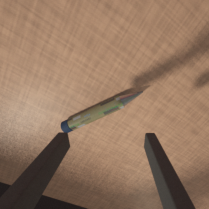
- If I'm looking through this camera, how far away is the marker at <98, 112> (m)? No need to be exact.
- 0.14 m
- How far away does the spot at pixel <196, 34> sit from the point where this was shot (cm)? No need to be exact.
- 11 cm
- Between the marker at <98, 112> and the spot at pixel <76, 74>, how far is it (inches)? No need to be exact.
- 2 in
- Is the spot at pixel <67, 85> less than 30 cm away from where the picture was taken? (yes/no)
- yes
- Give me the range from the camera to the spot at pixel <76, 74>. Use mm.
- 142 mm
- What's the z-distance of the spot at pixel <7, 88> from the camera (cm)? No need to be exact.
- 16 cm
